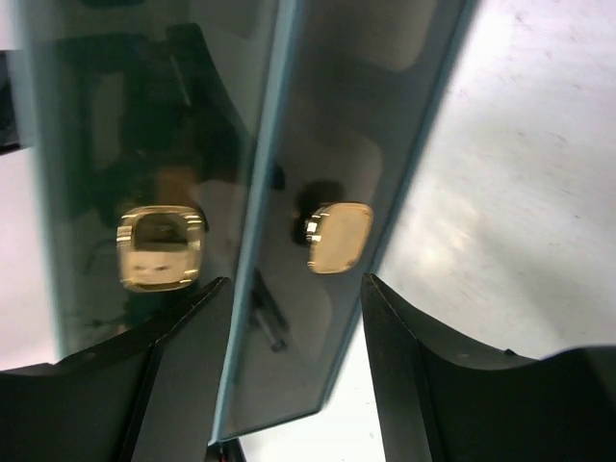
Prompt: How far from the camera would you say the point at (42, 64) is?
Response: 10.3 centimetres

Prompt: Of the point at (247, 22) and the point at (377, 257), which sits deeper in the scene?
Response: the point at (377, 257)

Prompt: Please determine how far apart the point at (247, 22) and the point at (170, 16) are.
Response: 2.4 centimetres

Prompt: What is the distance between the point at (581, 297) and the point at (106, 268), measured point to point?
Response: 16.7 centimetres

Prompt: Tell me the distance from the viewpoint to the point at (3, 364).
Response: 66.2 centimetres

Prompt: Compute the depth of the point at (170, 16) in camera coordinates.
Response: 11.1 centimetres

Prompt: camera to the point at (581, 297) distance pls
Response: 12.5 centimetres

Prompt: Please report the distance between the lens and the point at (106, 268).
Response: 14.1 centimetres

